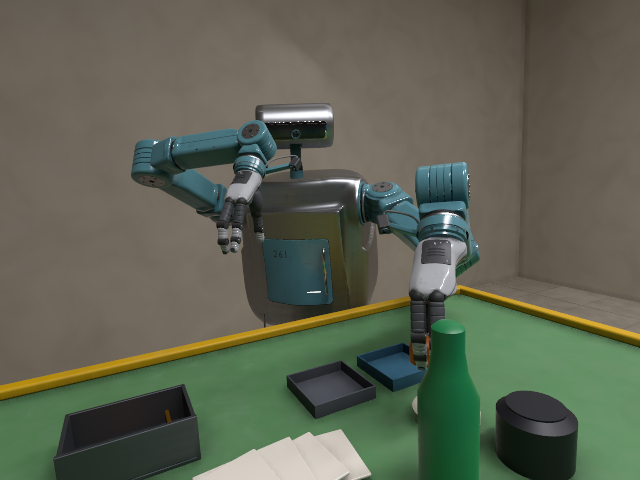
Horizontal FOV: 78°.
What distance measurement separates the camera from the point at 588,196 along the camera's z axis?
12.128ft

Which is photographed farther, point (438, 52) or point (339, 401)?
point (438, 52)

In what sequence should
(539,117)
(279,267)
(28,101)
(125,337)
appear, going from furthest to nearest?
(539,117) → (125,337) → (28,101) → (279,267)

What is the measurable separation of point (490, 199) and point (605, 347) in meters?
3.681

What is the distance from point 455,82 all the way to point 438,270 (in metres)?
3.775

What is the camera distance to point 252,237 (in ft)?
3.686

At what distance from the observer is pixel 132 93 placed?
98.49 inches

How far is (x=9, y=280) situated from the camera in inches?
91.22

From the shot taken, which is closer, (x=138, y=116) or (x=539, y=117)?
(x=138, y=116)

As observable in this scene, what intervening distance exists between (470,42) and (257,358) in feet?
13.083

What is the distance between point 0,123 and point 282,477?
2682 millimetres

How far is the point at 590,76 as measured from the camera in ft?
11.715

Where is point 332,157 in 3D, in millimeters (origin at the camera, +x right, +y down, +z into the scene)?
(102, -671, 3205)

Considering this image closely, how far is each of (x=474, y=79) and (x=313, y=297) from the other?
355.7 centimetres

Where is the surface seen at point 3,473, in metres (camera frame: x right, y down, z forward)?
(-0.367, 0.270, 0.456)

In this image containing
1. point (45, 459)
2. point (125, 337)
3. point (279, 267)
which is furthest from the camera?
point (125, 337)

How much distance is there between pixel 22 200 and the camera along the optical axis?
2.304 meters

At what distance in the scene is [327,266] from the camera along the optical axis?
1077mm

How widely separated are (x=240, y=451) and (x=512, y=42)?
466.5 cm

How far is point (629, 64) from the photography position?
10.819ft

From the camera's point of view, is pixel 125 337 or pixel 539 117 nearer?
pixel 125 337

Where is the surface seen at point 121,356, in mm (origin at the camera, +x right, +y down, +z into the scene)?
(-1332, 782, 2641)

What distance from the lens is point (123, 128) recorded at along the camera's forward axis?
8.202ft
